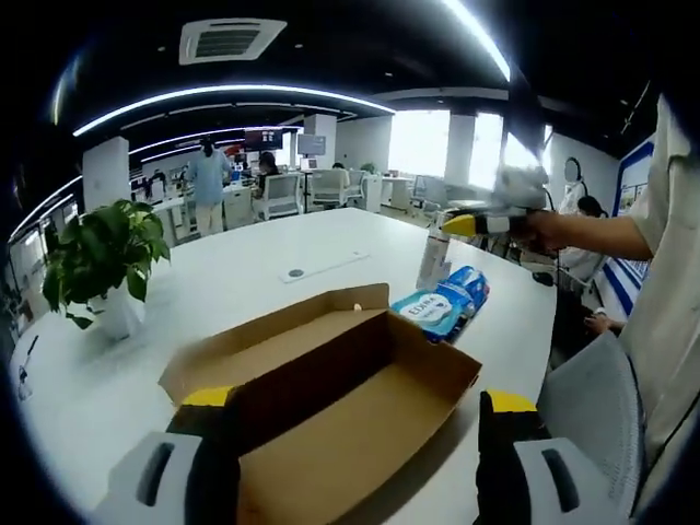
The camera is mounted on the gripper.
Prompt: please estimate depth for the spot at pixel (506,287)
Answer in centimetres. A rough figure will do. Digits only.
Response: 59

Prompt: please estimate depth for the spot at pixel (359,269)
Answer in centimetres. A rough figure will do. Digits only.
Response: 62

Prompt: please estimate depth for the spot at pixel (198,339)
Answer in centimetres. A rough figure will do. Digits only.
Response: 35

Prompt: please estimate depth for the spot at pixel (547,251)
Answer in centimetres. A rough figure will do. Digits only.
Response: 29

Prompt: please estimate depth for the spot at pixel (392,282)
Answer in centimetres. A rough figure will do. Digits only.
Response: 57

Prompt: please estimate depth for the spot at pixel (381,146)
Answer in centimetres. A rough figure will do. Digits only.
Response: 479

